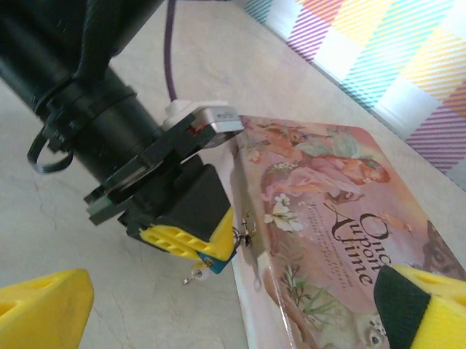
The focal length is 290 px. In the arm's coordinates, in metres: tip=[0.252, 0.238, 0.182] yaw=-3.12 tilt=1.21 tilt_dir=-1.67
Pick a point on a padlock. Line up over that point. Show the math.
Padlock: pixel (220, 263)
Spot straight below the gripper: below the image
Error right in the image ≈ 0.023 m
Error up in the image ≈ 0.058 m
Image right, in the arm's axes = (cos(yaw), sin(yaw)) = (cos(-3.12), sin(-3.12)) = (-1.000, -0.022)
Image up, in the arm's axes = (-sin(yaw), cos(yaw)) = (0.022, -1.000)
Move = error right · image right + error up · image up = 0.023 · (-1.000, -0.022) + 0.058 · (0.022, -1.000) = (-0.022, -0.059) m
New position = tip + move = (0.252, 0.238) + (-0.022, -0.059) = (0.230, 0.179) m
Length of the move = √((-0.022)² + (-0.059)²) = 0.063 m
Lined up before moving (within 0.02 m)? 0.063 ≥ 0.02, so no
